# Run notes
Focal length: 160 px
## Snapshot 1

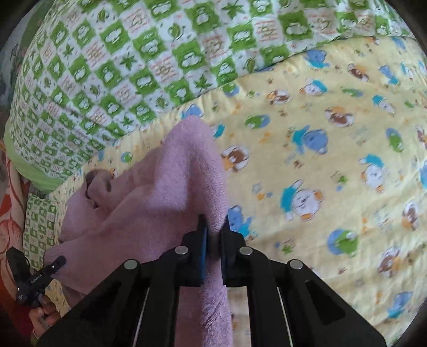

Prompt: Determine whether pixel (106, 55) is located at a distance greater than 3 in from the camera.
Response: Yes.

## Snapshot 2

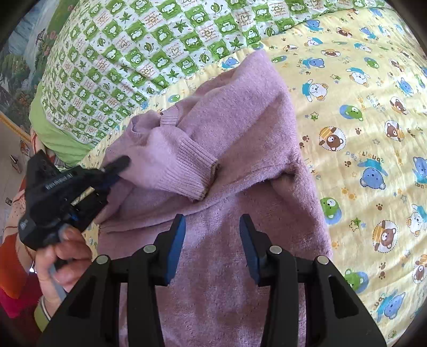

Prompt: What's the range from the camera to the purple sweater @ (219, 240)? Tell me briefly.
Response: I'd say 6.8 in.

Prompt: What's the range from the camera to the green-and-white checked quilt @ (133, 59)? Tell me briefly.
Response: 10.3 in or so.

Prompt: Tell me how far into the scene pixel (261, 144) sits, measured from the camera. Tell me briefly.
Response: Approximately 6.2 in.

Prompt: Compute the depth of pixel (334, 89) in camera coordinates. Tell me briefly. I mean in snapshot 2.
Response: Roughly 5.4 in.

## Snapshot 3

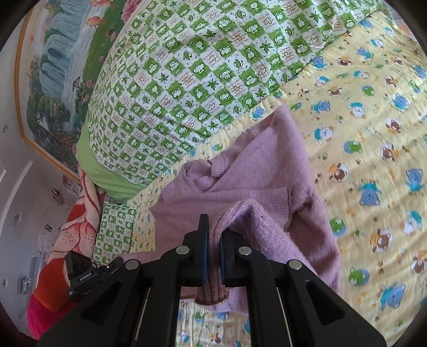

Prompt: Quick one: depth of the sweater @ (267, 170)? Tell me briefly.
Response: That's 10.1 in.

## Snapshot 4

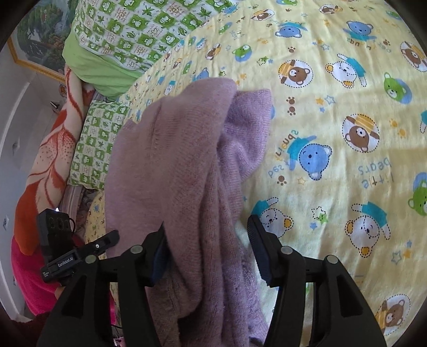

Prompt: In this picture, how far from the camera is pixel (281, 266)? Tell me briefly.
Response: Approximately 2.6 in.

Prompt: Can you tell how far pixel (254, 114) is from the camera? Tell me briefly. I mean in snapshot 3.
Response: Its depth is about 14.3 in.

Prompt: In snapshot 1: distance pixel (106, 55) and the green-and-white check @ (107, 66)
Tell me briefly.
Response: It comes to 0.8 in.

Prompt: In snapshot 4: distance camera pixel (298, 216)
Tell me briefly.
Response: Maybe 3.9 in.

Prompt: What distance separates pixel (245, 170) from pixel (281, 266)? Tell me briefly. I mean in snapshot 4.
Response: I'd say 2.9 in.

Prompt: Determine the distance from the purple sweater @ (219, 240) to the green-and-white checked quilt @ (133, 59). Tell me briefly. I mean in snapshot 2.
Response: Around 15.1 in, point to point.

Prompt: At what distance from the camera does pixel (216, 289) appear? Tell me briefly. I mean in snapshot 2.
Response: It's roughly 5.7 in from the lens.

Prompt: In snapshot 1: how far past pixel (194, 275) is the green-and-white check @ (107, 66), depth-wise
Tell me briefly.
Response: 3.8 in behind.

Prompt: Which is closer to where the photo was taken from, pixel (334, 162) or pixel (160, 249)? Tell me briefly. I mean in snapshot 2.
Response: Pixel (160, 249) sits closer.

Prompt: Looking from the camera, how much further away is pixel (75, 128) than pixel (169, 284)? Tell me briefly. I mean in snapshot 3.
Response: 27.4 in.

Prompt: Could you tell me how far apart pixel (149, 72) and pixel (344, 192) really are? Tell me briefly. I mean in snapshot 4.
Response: approx 18.5 in

